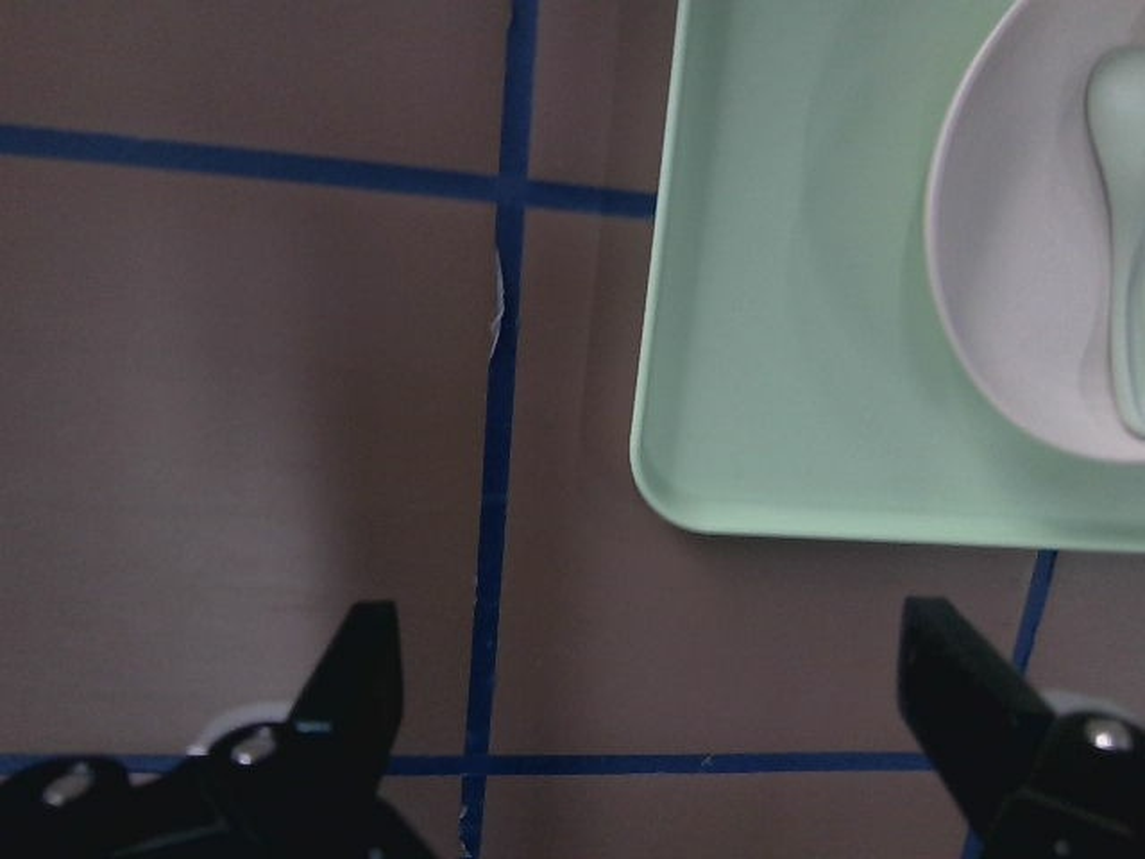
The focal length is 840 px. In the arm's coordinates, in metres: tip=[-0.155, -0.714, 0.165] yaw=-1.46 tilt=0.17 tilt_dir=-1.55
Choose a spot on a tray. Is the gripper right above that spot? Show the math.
Tray: at (809, 407)
Spot straight below the gripper: (555, 439)
Gap right in the picture ≈ 0.098 m
Gap up in the picture ≈ 0.009 m
Picture right, in the arm's axes = (cos(yaw), sin(yaw)) = (cos(-1.46), sin(-1.46)) = (0.111, -0.994)
Picture up, in the arm's axes = (-sin(yaw), cos(yaw)) = (0.994, 0.111)
Move = gap right × picture right + gap up × picture up = 0.098 × (0.111, -0.994) + 0.009 × (0.994, 0.111) = (0.020, -0.096) m
Target = tip + move = (-0.155, -0.714) + (0.020, -0.096) = (-0.135, -0.810) m
Distance to move = √(0.020² + (-0.096)²) = 0.098 m
Lined up (within 0.02 m)? 0.098 ≥ 0.02, so no
